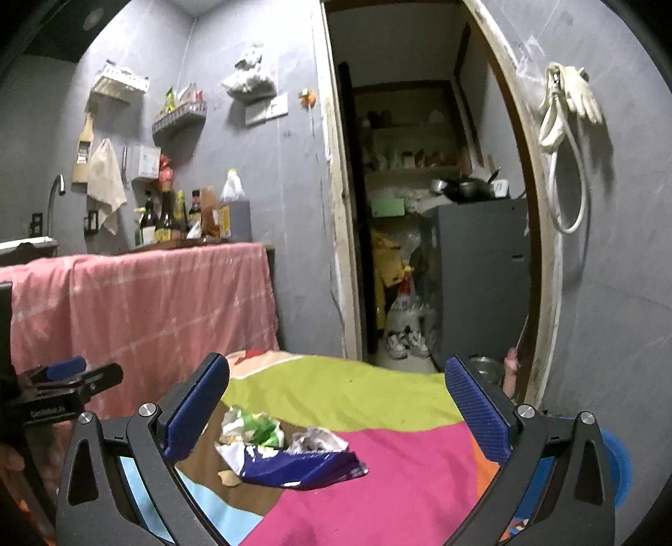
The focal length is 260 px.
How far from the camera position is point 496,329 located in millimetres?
1034

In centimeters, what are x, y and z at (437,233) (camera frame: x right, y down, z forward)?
(46.7, -21.0, 108.5)

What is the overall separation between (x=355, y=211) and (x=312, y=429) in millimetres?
780

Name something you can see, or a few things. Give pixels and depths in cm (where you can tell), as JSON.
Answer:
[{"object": "dark cabinet", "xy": [479, 273], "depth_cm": 102.8}, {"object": "open doorway", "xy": [432, 210]}, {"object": "green wrapper", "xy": [252, 428], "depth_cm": 25.2}, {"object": "blue foil packet", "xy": [294, 464], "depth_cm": 19.8}, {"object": "blue basin", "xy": [617, 462]}]

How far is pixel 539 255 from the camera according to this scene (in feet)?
2.25

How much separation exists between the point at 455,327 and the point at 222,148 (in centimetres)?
125.2

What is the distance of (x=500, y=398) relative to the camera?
0.07 meters

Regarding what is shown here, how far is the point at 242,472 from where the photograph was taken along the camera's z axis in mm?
188

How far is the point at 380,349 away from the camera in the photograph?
1626 millimetres

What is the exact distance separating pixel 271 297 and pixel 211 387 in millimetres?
709

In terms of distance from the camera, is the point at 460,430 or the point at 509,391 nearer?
the point at 460,430

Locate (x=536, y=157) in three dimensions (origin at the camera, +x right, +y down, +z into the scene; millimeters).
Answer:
(683, -412, 591)

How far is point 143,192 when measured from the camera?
2.617 ft

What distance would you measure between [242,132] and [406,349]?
1455mm

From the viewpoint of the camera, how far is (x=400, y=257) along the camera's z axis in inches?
69.10

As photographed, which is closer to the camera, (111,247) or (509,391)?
(111,247)

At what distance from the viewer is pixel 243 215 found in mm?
712

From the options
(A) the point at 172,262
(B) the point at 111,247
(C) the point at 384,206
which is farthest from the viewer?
(C) the point at 384,206
